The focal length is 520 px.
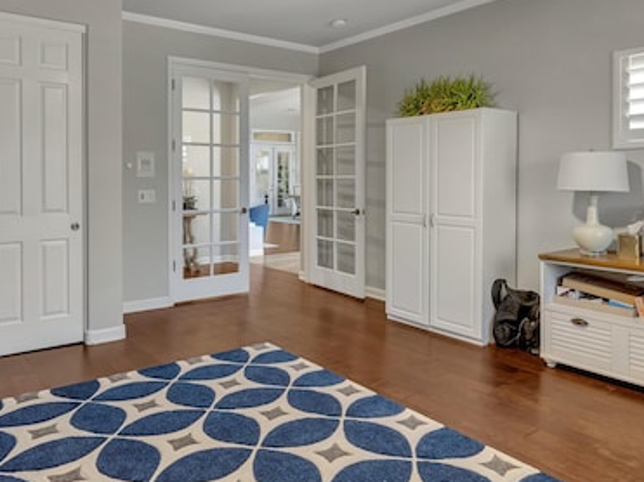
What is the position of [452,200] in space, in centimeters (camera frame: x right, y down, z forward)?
(94, -32, 412)

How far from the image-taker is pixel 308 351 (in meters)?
3.70

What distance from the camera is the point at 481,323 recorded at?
4.05m

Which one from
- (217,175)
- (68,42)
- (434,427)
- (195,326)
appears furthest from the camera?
(217,175)

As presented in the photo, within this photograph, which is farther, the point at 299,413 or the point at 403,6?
the point at 403,6

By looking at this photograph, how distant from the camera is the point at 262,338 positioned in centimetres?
391

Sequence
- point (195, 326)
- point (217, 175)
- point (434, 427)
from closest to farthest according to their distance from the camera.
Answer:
1. point (434, 427)
2. point (195, 326)
3. point (217, 175)

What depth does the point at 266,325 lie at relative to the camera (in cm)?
427

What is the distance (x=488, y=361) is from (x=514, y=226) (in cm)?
108

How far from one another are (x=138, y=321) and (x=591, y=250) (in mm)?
3245

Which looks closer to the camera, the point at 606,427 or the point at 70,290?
the point at 606,427

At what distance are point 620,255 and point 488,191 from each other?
87 centimetres

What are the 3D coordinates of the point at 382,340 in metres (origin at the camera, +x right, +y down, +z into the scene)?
(0.41, 0.71, 4.05)

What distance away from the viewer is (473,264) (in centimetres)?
405

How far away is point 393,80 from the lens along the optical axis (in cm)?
493

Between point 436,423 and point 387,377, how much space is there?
61 cm

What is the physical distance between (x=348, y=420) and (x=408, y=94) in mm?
3033

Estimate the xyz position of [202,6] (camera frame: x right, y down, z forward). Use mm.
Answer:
(-979, -1933, 4057)

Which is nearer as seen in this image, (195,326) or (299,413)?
(299,413)

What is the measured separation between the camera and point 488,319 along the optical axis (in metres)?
4.10

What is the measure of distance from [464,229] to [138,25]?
125 inches

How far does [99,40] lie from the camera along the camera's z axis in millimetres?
3366

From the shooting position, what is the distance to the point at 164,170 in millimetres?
4548
